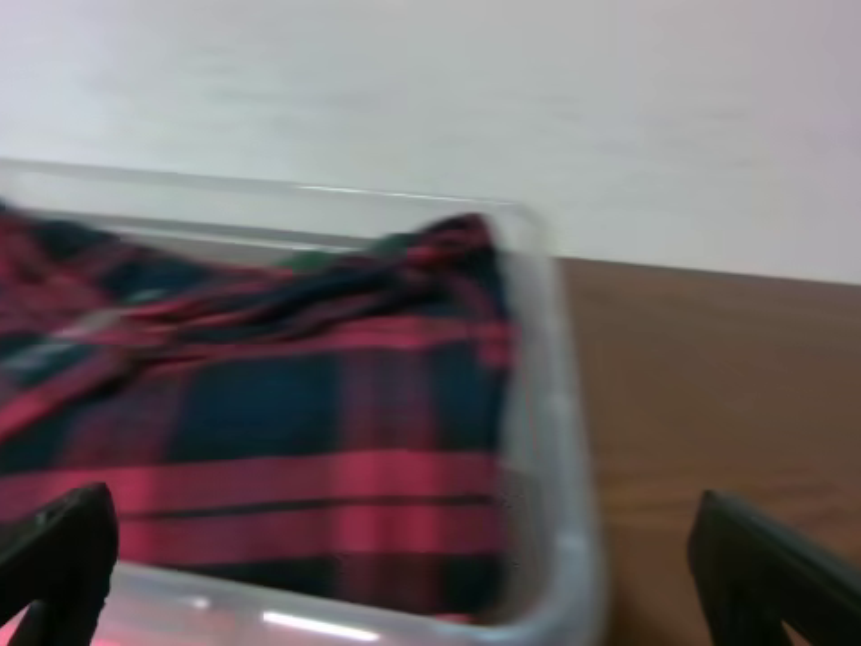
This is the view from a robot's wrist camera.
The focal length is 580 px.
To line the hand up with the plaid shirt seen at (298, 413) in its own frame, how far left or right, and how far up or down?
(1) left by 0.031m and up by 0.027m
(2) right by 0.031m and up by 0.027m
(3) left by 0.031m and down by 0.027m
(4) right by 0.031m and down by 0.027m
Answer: 3
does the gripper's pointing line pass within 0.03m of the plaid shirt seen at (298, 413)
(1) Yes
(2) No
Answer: 2
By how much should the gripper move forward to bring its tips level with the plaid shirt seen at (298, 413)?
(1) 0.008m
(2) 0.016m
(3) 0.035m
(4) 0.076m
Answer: 4
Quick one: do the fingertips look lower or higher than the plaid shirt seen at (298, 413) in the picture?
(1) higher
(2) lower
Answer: 2
